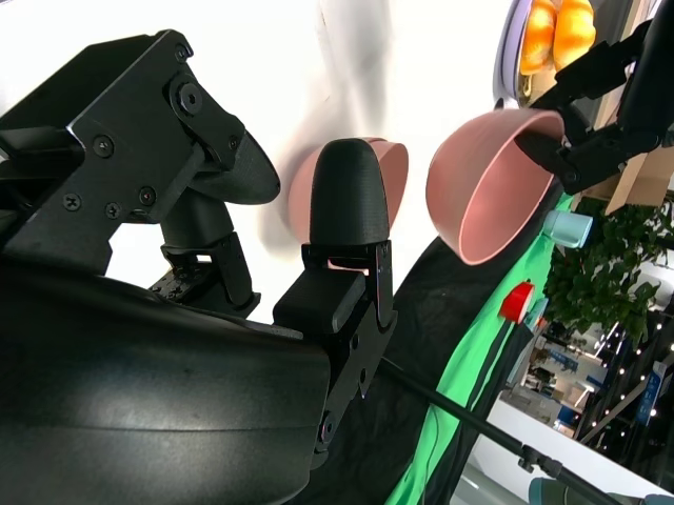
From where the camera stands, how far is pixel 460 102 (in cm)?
59.0

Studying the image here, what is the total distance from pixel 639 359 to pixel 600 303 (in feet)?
4.663

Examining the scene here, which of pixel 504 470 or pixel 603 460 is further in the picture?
pixel 603 460

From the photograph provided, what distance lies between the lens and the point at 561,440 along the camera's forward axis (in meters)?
1.827

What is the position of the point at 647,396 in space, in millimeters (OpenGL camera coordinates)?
(3260, -1503, -4353)

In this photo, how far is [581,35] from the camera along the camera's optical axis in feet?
1.855

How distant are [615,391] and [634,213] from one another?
210.1 cm

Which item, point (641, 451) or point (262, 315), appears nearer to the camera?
point (262, 315)

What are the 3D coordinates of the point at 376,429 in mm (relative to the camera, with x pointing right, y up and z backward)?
(74, -353, -835)

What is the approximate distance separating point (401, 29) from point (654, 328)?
16.842ft

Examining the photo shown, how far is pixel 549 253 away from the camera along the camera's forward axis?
1108mm

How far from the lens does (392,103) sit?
44.2cm

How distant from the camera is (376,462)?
2.621 feet

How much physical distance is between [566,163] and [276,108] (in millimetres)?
217

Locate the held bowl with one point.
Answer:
(489,184)

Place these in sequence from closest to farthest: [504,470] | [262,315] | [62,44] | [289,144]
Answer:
[62,44] → [289,144] → [262,315] → [504,470]

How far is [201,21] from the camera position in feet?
0.788

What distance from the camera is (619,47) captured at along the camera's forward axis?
11.02 inches
